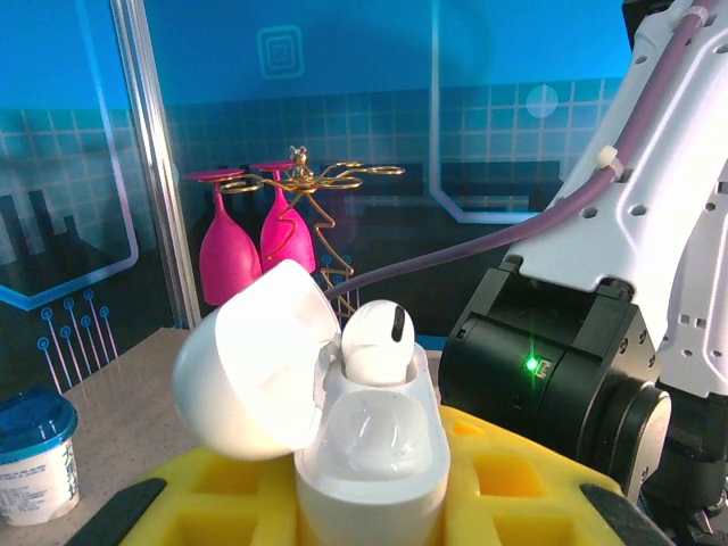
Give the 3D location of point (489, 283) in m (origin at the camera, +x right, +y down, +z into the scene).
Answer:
(0.058, 0.005, 0.204)

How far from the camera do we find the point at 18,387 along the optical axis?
59.5 cm

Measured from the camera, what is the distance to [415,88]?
26.26 inches

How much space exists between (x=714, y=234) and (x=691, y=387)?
125 millimetres

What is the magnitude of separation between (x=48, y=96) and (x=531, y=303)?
28.39 inches

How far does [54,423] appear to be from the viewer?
420 mm

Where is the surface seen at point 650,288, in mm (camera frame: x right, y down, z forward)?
(112, 6, 172)

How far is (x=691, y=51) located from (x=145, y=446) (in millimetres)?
624

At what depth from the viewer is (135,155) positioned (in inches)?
30.62

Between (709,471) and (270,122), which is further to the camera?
(270,122)

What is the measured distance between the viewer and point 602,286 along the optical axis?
0.566ft

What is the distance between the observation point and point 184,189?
0.822 metres

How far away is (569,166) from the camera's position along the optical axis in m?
0.651

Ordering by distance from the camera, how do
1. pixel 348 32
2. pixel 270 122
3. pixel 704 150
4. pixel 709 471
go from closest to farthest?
1. pixel 704 150
2. pixel 709 471
3. pixel 348 32
4. pixel 270 122

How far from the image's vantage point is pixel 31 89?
0.595m

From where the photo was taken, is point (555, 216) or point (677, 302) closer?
point (555, 216)

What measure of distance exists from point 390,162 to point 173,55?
0.412m
